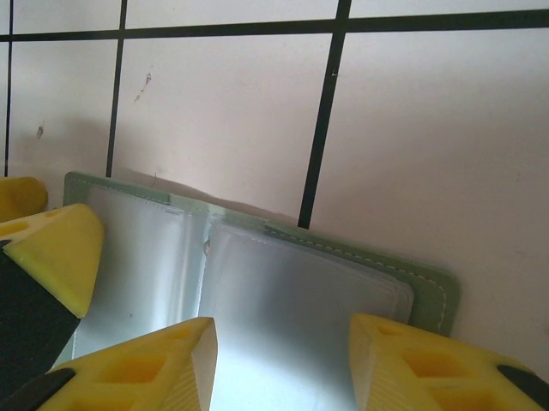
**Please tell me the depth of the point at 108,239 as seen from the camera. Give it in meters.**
0.146 m

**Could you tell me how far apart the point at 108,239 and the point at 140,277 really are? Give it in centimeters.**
2.5 cm

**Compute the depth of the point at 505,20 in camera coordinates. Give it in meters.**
0.077 m

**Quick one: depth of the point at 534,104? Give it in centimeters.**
7.5 cm

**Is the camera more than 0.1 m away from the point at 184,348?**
no

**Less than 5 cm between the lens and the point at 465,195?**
no

